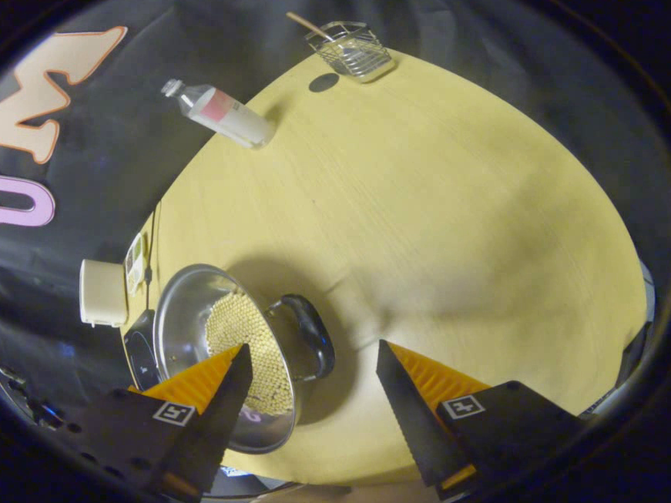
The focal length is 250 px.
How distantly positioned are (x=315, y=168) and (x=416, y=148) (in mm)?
127

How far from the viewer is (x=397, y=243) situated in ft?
0.75

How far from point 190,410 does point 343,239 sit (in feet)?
0.72

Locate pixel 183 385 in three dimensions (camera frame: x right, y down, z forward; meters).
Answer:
(-0.068, 0.072, 0.082)

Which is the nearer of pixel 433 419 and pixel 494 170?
pixel 433 419

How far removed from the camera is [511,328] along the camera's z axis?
161mm

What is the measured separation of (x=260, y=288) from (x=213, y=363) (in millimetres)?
190

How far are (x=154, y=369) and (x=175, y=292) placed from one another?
247mm

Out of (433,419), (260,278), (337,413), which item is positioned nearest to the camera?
(433,419)

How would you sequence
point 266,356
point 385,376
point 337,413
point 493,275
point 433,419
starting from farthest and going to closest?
1. point 266,356
2. point 337,413
3. point 493,275
4. point 385,376
5. point 433,419

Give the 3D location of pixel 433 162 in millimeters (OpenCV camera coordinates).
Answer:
(101, -100, 223)

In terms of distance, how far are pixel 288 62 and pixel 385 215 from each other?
449 millimetres

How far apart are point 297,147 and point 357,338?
28.6cm

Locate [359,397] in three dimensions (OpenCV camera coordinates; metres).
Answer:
(0.028, 0.168, 0.210)

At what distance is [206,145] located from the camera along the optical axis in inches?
18.33

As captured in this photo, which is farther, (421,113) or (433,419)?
(421,113)

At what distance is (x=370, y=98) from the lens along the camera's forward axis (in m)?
0.28

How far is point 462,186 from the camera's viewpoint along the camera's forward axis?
0.673ft

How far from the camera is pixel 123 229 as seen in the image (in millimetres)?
521

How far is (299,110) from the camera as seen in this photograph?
13.28 inches

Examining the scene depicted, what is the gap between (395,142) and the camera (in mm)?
248

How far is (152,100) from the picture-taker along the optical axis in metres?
0.29

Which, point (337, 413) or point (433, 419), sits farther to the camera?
point (337, 413)
